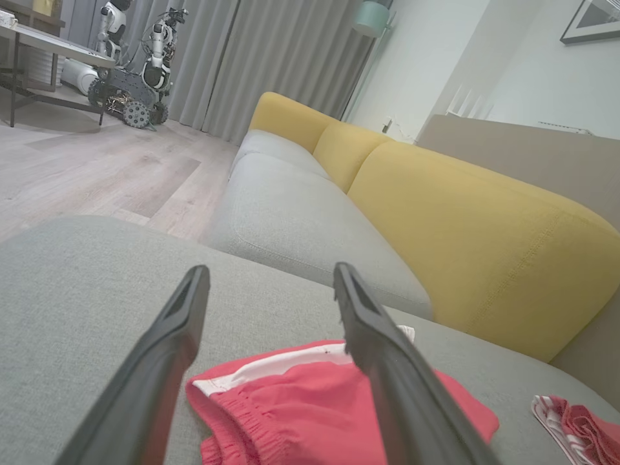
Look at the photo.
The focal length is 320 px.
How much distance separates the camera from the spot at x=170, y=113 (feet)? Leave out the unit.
11.1

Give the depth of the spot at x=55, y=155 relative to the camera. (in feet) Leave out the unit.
4.5

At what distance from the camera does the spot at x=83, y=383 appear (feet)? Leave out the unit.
0.7

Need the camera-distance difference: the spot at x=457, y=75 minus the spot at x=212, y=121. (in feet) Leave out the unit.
-5.3

